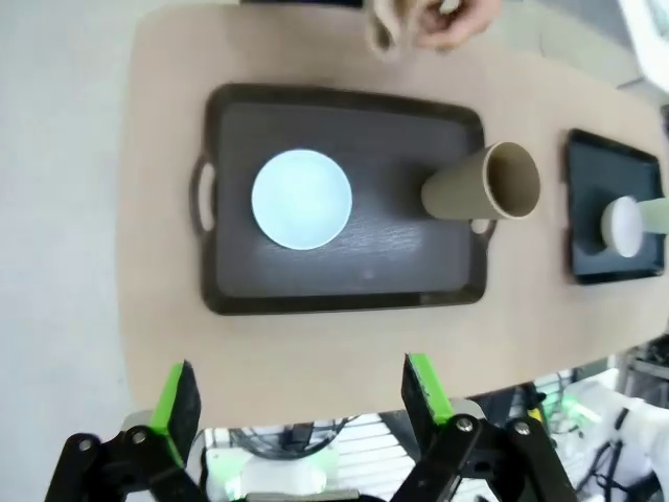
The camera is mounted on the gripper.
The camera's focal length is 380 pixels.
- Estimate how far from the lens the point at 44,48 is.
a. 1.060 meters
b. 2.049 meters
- a
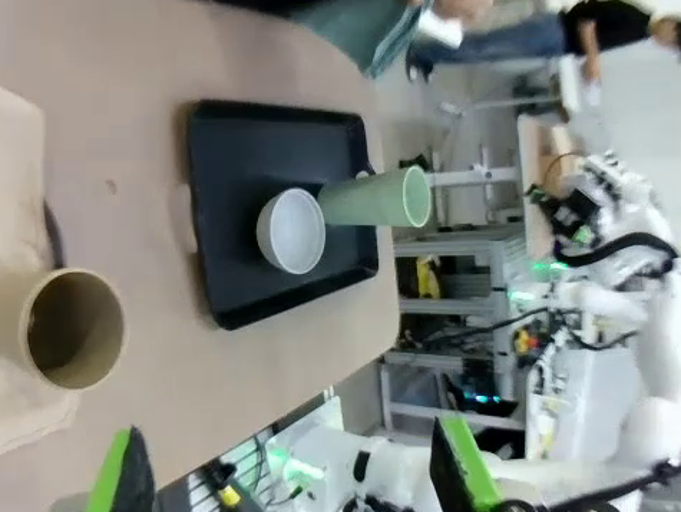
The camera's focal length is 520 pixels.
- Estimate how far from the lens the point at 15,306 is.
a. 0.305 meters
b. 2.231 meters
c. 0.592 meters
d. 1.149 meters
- a
